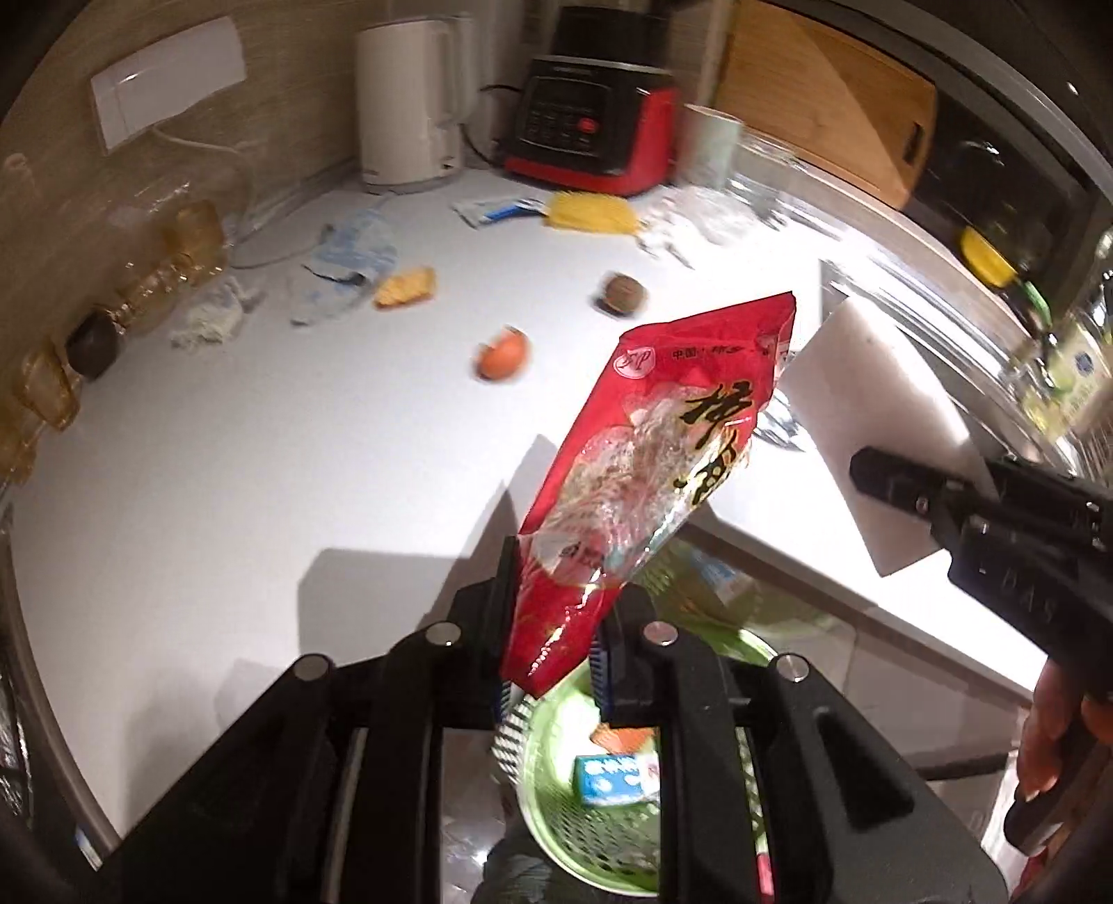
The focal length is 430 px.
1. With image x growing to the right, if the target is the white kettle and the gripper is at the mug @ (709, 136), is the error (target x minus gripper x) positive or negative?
Negative.
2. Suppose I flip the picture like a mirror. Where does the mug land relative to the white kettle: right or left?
Left.
